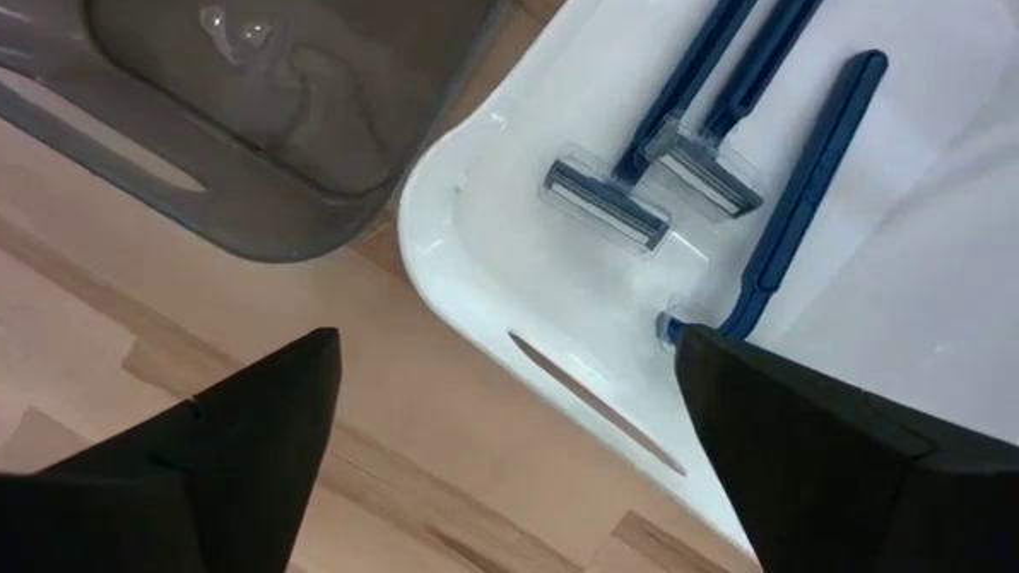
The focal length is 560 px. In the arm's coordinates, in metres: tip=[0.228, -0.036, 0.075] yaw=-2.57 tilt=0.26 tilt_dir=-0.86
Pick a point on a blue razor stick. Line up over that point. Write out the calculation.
Blue razor stick: at (865, 69)
Spot straight below the gripper: (522, 349)
Gap right in the picture ≈ 0.114 m
Gap up in the picture ≈ 0.074 m
Picture right, in the arm's axes = (cos(yaw), sin(yaw)) = (cos(-2.57), sin(-2.57)) = (-0.841, -0.541)
Picture up, in the arm's axes = (-sin(yaw), cos(yaw)) = (0.541, -0.841)
Move = gap right × picture right + gap up × picture up = 0.114 × (-0.841, -0.541) + 0.074 × (0.541, -0.841) = (-0.056, -0.124) m
Goal = tip + move = (0.228, -0.036) + (-0.056, -0.124) = (0.172, -0.160) m
Distance to move = √((-0.056)² + (-0.124)²) = 0.136 m
Lined up already (within 0.02 m)? 0.136 ≥ 0.02, so no
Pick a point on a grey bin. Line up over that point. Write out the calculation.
Grey bin: at (257, 70)
Spot straight below the gripper: (522, 349)
Gap right in the picture ≈ -0.085 m
Gap up in the picture ≈ 0.075 m
Picture right, in the arm's axes = (cos(yaw), sin(yaw)) = (cos(-2.57), sin(-2.57)) = (-0.841, -0.541)
Picture up, in the arm's axes = (-sin(yaw), cos(yaw)) = (0.541, -0.841)
Move = gap right × picture right + gap up × picture up = -0.085 × (-0.841, -0.541) + 0.075 × (0.541, -0.841) = (0.112, -0.017) m
Goal = tip + move = (0.228, -0.036) + (0.112, -0.017) = (0.340, -0.053) m
Distance to move = √(0.112² + (-0.017)²) = 0.113 m
Lined up already (within 0.02 m)? 0.113 ≥ 0.02, so no
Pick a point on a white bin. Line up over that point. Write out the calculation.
White bin: at (891, 313)
Spot straight below the gripper: (522, 349)
Gap right in the picture ≈ 0.129 m
Gap up in the picture ≈ -0.006 m (measured parallel to the ground, though from here the point appears above the landing spot)
Picture right, in the arm's axes = (cos(yaw), sin(yaw)) = (cos(-2.57), sin(-2.57)) = (-0.841, -0.541)
Picture up, in the arm's axes = (-sin(yaw), cos(yaw)) = (0.541, -0.841)
Move = gap right × picture right + gap up × picture up = 0.129 × (-0.841, -0.541) + (-0.006) × (0.541, -0.841) = (-0.112, -0.065) m
Goal = tip + move = (0.228, -0.036) + (-0.112, -0.065) = (0.116, -0.101) m
Distance to move = √((-0.112)² + (-0.065)²) = 0.129 m
Lined up already (within 0.02 m)? 0.129 ≥ 0.02, so no
